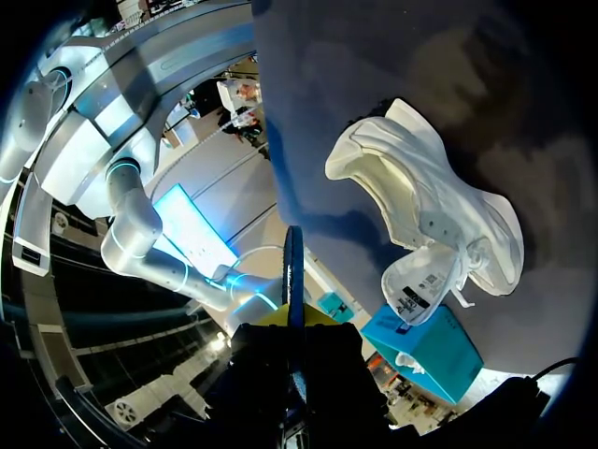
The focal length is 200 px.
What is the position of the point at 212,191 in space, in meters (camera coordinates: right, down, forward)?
(-1.051, -0.471, 2.269)

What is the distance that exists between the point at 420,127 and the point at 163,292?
21.788 ft

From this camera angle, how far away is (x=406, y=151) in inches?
5.95

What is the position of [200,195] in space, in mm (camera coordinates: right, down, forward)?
(-1199, -412, 2221)

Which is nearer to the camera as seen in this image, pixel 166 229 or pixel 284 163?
pixel 284 163

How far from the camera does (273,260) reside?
2.158 meters

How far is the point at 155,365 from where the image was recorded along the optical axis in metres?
2.998

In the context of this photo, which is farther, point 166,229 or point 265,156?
point 265,156

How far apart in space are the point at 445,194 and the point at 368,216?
0.890 ft

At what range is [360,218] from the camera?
0.436 metres

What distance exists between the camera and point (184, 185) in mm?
2249

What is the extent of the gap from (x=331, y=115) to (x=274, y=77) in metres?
0.156

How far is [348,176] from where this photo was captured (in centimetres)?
21.0

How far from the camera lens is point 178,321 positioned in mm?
4814

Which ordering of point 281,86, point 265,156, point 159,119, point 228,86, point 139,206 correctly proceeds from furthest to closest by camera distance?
1. point 265,156
2. point 228,86
3. point 159,119
4. point 139,206
5. point 281,86

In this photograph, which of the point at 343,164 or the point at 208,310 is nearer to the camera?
the point at 343,164

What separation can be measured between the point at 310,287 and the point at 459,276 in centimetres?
218.6

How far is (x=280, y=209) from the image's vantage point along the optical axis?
37.46 inches

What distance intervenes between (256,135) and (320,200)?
7.406 feet

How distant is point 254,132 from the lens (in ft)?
7.595

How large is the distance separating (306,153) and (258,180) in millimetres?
2099

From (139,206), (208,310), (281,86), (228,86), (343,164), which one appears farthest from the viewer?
(208,310)

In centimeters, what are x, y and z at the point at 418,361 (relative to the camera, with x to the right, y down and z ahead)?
(25.4, 27.8, 28.7)
